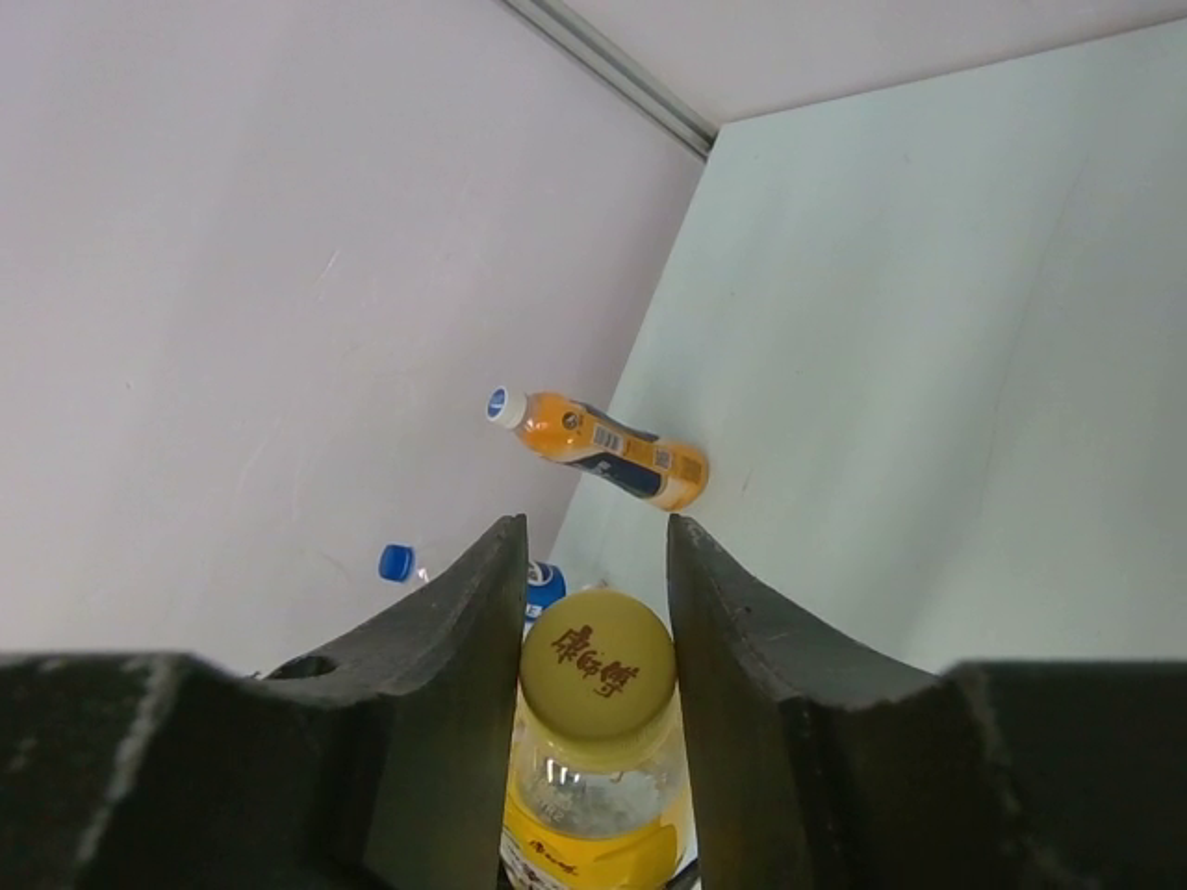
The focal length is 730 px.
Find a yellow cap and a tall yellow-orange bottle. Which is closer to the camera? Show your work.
Yellow cap: pixel (599, 657), depth ≈ 12.5 cm
Tall yellow-orange bottle: pixel (661, 471), depth ≈ 64.6 cm
Comparison: 12.5 < 64.6
Answer: yellow cap
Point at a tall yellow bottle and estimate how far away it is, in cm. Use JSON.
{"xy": [599, 805], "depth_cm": 14.7}
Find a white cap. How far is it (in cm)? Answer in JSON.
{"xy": [509, 406], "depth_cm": 57.0}
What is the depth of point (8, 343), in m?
0.585
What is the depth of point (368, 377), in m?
0.749
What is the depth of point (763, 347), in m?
0.681
